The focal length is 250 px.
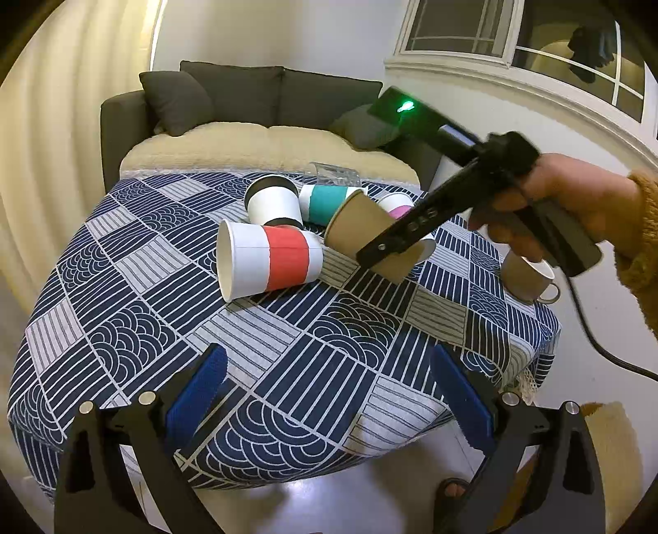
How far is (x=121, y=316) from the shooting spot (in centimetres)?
17.6

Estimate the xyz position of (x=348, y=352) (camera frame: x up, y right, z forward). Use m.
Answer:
(-0.068, 0.016, 0.215)

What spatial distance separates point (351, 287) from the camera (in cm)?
28.2

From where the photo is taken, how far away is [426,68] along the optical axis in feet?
2.891

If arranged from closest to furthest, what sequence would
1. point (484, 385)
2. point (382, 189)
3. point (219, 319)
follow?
1. point (484, 385)
2. point (219, 319)
3. point (382, 189)

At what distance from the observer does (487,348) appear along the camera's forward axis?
0.810ft

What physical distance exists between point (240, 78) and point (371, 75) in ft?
2.561

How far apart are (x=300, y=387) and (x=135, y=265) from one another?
0.226 meters

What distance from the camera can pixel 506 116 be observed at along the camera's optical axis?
0.602 metres

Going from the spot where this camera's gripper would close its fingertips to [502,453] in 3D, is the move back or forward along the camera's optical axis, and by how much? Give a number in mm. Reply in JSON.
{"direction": "back", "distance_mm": 86}

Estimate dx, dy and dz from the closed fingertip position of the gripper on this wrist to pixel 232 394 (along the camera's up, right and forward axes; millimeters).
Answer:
(-53, -71, 30)

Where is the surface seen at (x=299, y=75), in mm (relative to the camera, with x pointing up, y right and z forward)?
(1023, -159, 1004)

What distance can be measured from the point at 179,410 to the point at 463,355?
0.257m

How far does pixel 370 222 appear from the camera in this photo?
0.763ft

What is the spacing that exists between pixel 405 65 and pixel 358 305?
1.461 m

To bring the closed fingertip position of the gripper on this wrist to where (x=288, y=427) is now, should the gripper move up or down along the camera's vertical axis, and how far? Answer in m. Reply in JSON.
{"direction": "down", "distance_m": 0.072}

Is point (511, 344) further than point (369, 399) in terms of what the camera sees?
Yes

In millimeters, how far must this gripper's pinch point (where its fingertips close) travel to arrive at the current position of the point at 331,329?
101

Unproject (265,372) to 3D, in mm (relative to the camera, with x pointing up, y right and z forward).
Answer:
(-76, -50, 183)

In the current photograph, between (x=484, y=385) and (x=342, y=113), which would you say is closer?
(x=484, y=385)

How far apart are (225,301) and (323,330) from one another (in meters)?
0.093

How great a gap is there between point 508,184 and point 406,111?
8.5 cm

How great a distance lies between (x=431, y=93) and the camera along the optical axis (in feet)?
2.995

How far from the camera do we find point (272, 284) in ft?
0.722

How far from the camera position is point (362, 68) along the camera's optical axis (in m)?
1.134

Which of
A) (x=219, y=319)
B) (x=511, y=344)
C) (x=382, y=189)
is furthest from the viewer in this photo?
(x=382, y=189)

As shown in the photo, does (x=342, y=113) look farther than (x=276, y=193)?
Yes
